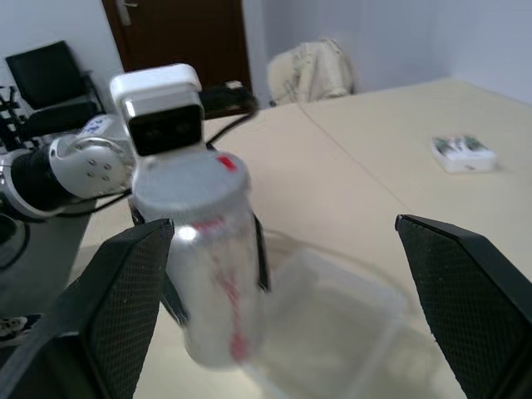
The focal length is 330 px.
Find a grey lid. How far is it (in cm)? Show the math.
Position in the image: (189, 187)
Edge pixels: (131, 199), (247, 176)
Size in the image = √((247 − 131)² + (199 − 176)²) = 118 px
Real size ≈ 5.3 cm
Distance = focal length × real size ÷ size in the image = 330 × 5.3 ÷ 118 = 14.8 cm
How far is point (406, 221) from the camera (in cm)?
9.7
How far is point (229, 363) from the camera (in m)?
0.177
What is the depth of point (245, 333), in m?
0.172
